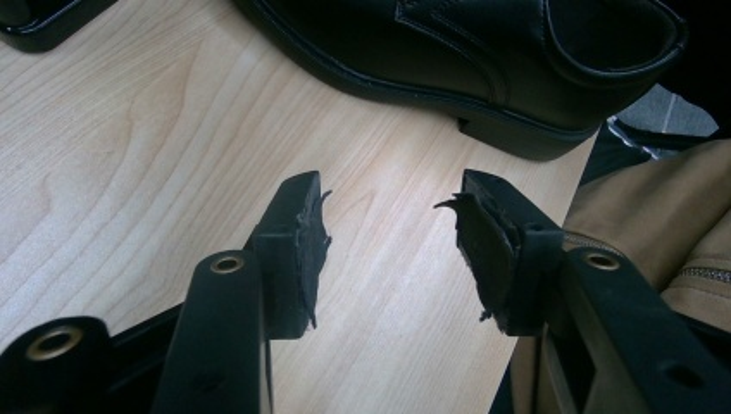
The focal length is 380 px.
Relative to the camera, the spot at x=278, y=228 sits at a depth of 8.1cm.
Relative to the camera, the spot at x=530, y=164 sits at a depth of 26.9cm.
Relative to the camera, the spot at x=564, y=47 sits at a depth of 18.4cm.
Relative to the camera, the spot at x=700, y=244 sits at a depth of 26.9cm.
Relative to the camera, the spot at x=707, y=232 sits at a depth of 27.4cm.
